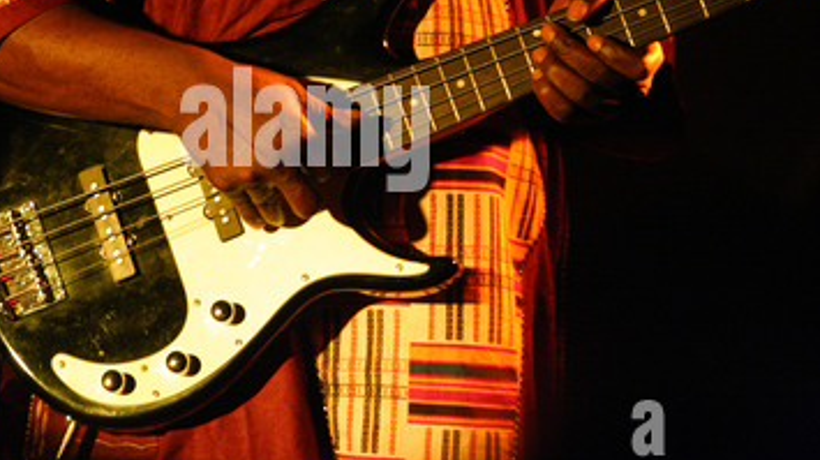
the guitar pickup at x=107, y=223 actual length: 0.089 m
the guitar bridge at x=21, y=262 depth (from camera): 0.919 m
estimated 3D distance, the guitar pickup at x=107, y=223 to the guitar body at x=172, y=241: 0.052 m
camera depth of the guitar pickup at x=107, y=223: 0.924 m
